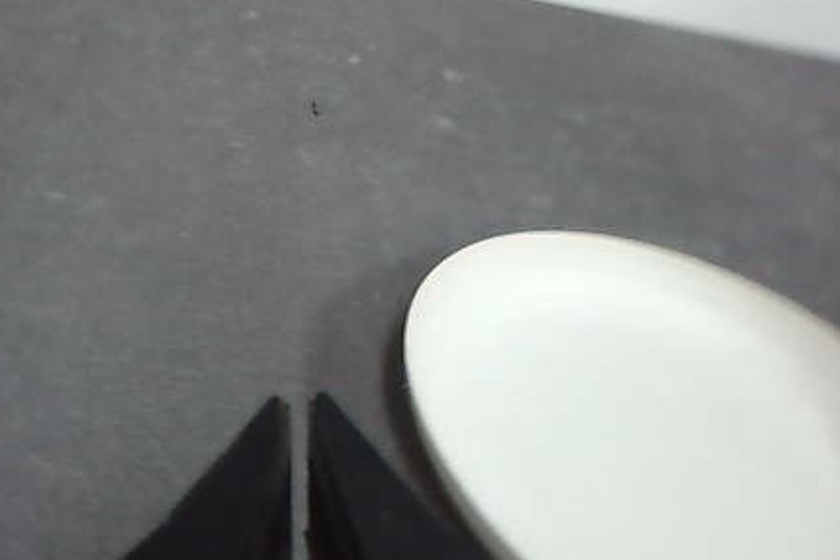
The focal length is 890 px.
how far should the hand go to the side and up or down to be in front of the white plate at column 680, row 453
Right 0.131 m, then down 0.117 m.
Tell me whether the jaws would still fall short of the white plate once pushed 0.089 m along their axis. Yes or no?
Yes.
